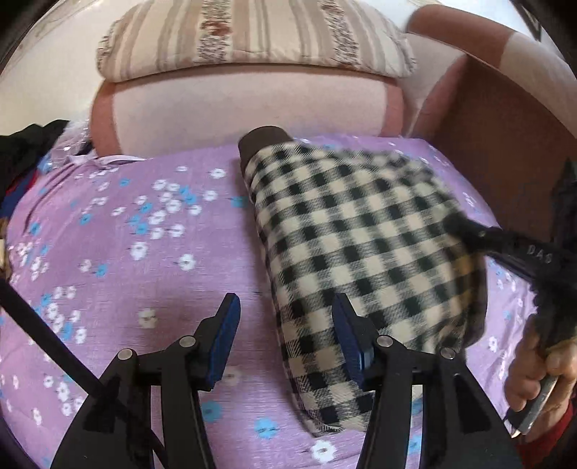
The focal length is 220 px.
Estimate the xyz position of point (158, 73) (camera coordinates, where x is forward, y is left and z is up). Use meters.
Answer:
(0.293, 0.258, 0.337)

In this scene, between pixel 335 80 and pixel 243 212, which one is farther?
pixel 335 80

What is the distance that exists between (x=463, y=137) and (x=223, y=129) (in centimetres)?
67.1

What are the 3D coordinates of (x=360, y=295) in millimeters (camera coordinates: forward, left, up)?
(154, -54, -39)

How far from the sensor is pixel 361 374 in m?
0.065

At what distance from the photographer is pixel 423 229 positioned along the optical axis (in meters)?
0.182

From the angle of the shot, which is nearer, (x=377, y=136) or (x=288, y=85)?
(x=288, y=85)

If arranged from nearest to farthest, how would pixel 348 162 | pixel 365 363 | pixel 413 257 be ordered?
pixel 365 363
pixel 413 257
pixel 348 162

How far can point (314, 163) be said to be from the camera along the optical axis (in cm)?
22.9

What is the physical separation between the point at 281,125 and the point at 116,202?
1.189ft

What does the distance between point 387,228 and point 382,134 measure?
46.0cm

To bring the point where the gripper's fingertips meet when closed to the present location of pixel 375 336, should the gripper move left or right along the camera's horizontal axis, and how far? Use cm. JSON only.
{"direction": "right", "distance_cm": 3.5}

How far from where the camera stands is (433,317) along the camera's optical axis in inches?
5.45

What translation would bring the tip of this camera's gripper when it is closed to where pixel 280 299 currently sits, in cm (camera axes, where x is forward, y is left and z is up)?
(4.2, 0.5, -1.1)

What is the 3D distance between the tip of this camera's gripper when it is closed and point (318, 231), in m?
0.077

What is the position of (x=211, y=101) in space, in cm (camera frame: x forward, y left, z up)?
(36.3, 15.2, 28.1)

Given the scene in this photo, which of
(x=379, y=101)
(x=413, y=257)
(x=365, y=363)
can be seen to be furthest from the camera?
(x=379, y=101)

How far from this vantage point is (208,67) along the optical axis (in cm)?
31.8

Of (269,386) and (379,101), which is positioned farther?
(379,101)

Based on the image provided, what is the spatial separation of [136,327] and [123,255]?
0.344 ft

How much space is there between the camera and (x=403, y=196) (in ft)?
0.658

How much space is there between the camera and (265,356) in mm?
191

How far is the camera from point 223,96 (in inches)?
14.35

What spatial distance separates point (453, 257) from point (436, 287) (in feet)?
0.118

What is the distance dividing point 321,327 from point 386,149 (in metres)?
0.468

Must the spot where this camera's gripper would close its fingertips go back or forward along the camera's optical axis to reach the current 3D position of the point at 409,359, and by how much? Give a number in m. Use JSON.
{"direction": "back", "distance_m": 0.069}

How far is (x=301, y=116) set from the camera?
43.3cm
